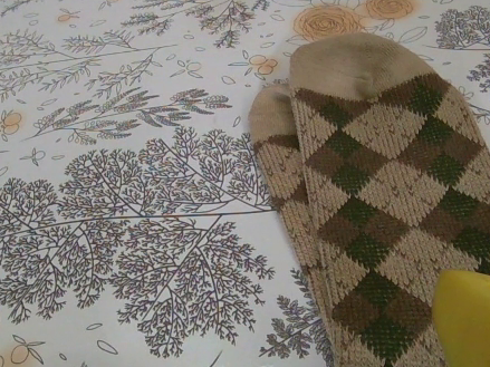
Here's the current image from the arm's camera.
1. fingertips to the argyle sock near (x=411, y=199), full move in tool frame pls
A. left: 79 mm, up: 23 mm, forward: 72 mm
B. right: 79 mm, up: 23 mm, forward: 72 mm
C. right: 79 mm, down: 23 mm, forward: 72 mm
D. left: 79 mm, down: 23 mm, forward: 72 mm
C. right: 79 mm, down: 23 mm, forward: 72 mm
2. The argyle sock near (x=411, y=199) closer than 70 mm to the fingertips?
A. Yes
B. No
B. No
